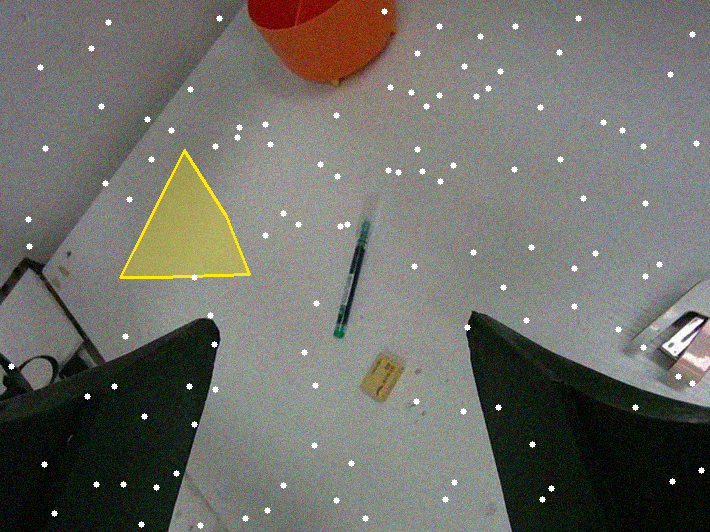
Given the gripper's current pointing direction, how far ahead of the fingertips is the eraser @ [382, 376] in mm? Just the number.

80

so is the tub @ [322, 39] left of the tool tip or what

yes

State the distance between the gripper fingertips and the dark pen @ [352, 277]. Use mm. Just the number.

253

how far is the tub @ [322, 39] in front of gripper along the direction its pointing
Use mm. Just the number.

376

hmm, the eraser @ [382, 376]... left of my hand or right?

right

